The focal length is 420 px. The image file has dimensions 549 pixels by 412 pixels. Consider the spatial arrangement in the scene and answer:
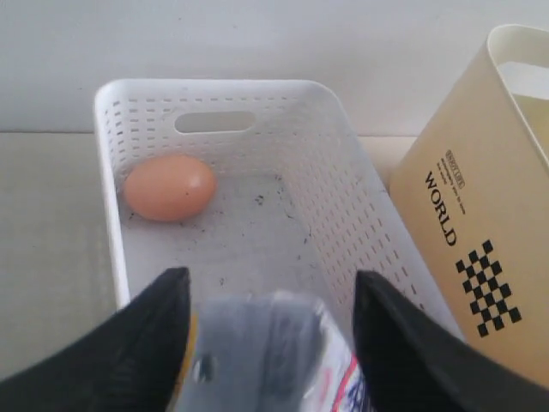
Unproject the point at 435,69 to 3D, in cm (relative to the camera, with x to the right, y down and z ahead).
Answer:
(13.1, -9.5, 34.4)

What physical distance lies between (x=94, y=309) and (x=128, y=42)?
0.161 m

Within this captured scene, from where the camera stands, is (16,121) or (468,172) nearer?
(468,172)

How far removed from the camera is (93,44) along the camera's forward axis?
0.845 ft

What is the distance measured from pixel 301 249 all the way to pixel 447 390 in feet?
0.777

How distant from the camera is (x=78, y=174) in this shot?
29.1 centimetres

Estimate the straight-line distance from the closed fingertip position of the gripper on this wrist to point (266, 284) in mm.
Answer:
162

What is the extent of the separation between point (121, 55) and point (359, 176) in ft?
0.547

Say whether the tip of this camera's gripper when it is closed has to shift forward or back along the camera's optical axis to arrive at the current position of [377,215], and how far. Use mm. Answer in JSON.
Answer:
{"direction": "forward", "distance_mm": 119}

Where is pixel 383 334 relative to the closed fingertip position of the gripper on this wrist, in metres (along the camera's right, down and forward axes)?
(0.023, 0.001, -0.024)

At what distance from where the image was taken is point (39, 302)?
23.8 centimetres

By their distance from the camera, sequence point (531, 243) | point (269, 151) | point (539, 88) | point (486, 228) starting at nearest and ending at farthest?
1. point (531, 243)
2. point (486, 228)
3. point (269, 151)
4. point (539, 88)

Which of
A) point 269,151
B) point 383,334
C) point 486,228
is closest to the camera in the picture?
point 383,334

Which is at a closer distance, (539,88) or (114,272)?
(114,272)

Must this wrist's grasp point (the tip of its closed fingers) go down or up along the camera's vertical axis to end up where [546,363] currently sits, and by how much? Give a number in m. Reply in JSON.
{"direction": "down", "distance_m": 0.051}

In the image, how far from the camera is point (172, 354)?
3.98 inches

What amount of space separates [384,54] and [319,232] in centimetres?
14.2

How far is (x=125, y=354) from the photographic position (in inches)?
2.91

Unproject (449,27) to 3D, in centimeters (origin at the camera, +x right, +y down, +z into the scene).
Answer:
(12.8, -11.5, 31.0)

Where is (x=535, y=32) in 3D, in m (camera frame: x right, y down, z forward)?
(0.177, -0.104, 0.288)

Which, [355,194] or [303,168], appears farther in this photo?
[303,168]

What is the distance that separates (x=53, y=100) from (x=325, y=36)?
0.189 m

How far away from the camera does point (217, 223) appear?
0.294 meters

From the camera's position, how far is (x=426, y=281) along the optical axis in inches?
8.29

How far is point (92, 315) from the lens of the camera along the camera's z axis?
24.3 cm

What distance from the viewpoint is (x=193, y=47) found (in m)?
0.274

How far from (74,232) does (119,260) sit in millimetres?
113
